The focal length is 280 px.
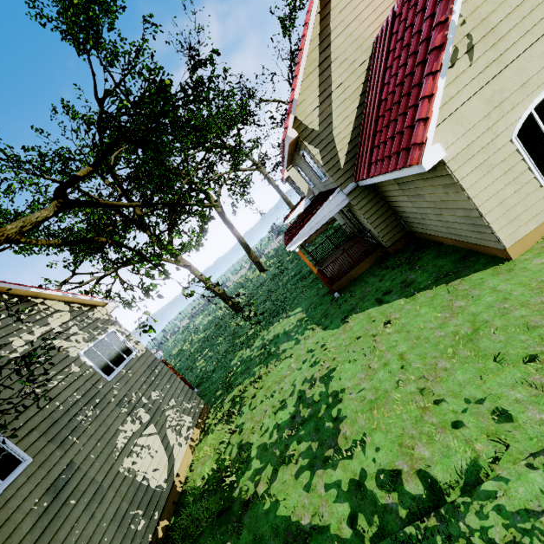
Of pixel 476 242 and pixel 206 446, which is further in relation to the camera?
pixel 206 446

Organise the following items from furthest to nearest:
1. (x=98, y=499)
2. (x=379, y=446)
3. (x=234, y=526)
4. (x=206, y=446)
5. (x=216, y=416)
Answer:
(x=216, y=416)
(x=206, y=446)
(x=98, y=499)
(x=234, y=526)
(x=379, y=446)

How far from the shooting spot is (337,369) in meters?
8.10

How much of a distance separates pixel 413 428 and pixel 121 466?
26.6 feet

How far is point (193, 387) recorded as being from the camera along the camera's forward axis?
15.8m

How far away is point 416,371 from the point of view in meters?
6.04

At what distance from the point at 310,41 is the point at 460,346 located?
10.9 metres

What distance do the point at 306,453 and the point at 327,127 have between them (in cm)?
1057

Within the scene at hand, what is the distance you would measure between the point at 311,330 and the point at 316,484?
6143 millimetres

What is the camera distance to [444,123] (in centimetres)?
585

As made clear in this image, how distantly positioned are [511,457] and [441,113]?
6237 mm

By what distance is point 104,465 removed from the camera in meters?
7.79

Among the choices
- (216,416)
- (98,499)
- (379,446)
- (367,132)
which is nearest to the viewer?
(379,446)

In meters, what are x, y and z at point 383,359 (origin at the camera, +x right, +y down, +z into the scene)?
(2.84, 2.24, 7.04)

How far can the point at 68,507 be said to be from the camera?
21.7 feet

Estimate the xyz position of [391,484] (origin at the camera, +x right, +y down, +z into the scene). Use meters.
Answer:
(2.00, 3.53, 4.60)

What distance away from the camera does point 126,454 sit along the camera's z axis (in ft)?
27.7

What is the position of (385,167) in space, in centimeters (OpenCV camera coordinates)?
(310, -283, 749)

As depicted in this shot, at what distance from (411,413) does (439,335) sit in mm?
1992

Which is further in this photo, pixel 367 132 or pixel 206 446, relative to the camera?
pixel 206 446

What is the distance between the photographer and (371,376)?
22.6ft

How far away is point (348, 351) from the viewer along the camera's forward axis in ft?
27.3
